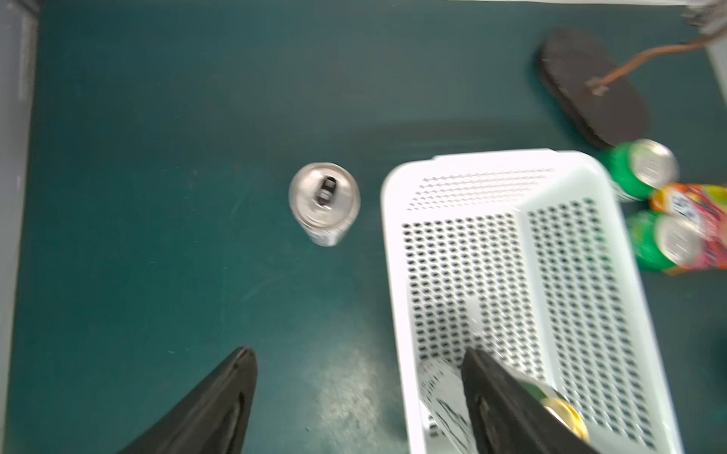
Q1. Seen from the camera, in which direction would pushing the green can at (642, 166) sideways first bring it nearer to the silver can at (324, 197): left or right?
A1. left

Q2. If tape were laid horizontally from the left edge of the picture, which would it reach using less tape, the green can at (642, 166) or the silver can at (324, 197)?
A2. the silver can

